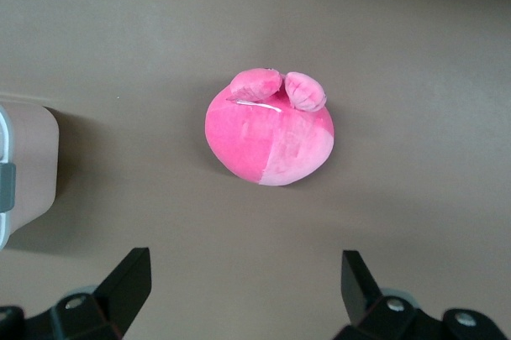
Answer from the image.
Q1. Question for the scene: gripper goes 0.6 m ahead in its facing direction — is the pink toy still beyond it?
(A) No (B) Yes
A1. (A) No

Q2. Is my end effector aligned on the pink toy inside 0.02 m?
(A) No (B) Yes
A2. (A) No

